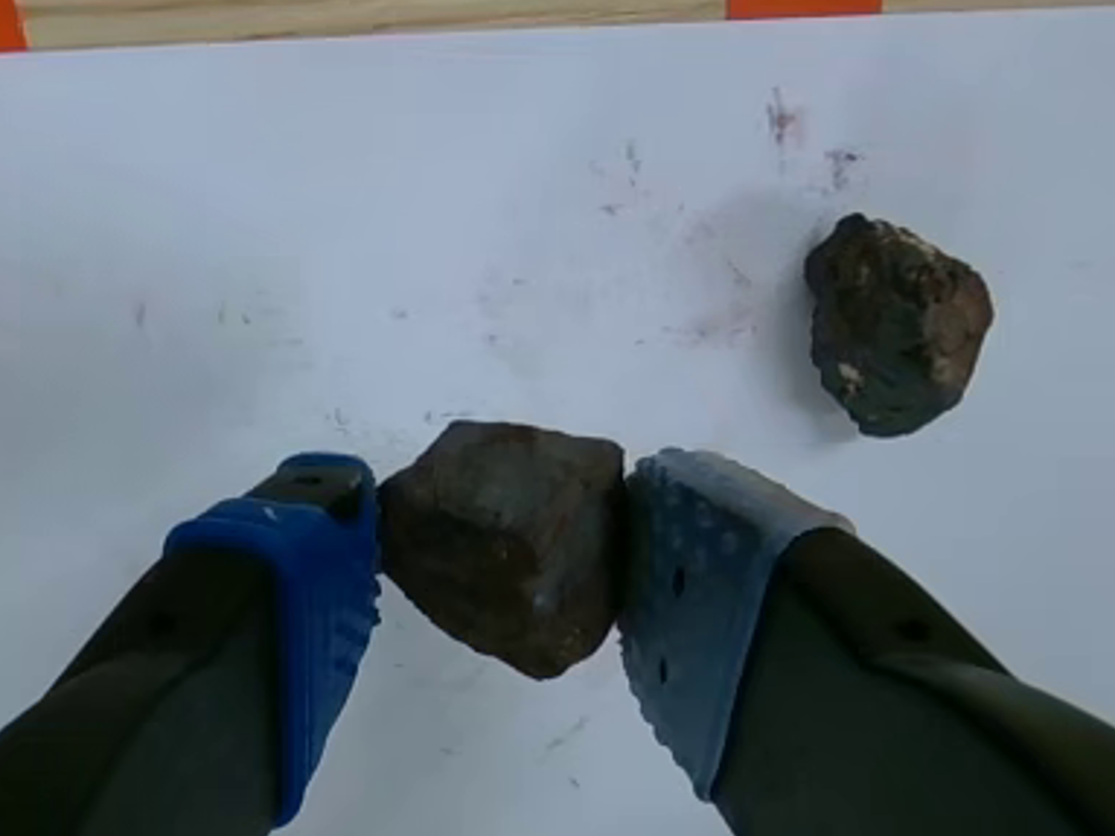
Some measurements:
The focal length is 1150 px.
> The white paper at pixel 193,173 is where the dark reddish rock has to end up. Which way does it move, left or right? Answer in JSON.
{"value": "left"}
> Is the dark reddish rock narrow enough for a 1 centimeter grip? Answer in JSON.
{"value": false}
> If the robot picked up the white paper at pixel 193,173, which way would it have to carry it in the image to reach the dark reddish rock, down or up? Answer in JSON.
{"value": "down"}
